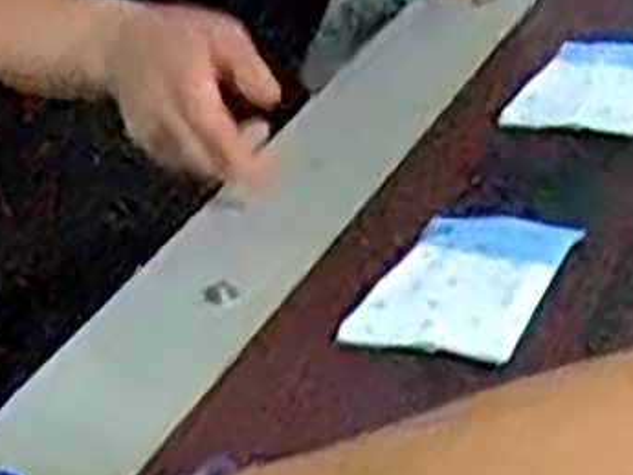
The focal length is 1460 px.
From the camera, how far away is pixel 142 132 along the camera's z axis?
84.1cm

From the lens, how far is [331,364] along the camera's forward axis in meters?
0.720

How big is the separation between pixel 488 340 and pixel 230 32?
0.814ft

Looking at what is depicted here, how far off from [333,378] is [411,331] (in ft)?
0.154

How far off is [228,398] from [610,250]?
12.82 inches

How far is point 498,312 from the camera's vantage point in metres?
0.720

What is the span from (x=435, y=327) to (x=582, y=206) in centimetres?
26.6

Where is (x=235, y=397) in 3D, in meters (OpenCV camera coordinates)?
(-0.040, 0.080, 0.731)

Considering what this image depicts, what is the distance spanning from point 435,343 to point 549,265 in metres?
0.096

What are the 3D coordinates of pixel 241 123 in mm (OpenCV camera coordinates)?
(-43, -66, 863)

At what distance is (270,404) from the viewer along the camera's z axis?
726mm

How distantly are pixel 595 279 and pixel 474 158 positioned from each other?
0.115m

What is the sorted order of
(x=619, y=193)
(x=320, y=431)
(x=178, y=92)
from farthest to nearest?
1. (x=619, y=193)
2. (x=178, y=92)
3. (x=320, y=431)

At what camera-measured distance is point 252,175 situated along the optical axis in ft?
2.661

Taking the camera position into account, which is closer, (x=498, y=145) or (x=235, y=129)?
(x=235, y=129)

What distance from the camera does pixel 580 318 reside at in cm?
99.0

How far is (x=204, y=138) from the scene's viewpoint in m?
0.808

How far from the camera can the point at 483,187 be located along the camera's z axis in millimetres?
949

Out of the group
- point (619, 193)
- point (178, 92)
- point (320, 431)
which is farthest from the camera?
point (619, 193)

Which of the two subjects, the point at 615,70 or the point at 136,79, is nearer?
the point at 136,79

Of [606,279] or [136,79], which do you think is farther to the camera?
[606,279]

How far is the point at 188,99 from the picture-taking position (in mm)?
816

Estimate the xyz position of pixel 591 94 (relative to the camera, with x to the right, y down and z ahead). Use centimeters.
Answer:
(17.1, -8.9, 90.0)
